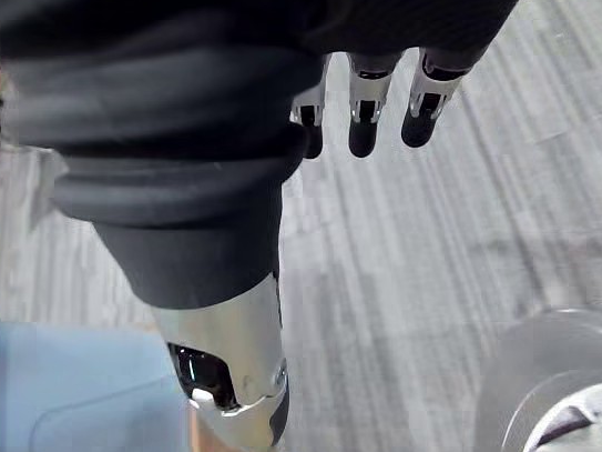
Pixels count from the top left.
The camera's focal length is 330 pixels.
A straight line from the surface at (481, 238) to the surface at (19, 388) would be 646 mm long.
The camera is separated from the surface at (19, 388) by 390 mm.
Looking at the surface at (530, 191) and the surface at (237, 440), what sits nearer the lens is the surface at (237, 440).
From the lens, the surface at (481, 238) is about 534 mm away.
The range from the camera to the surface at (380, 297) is 613 mm.
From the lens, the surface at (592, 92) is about 482 mm away.
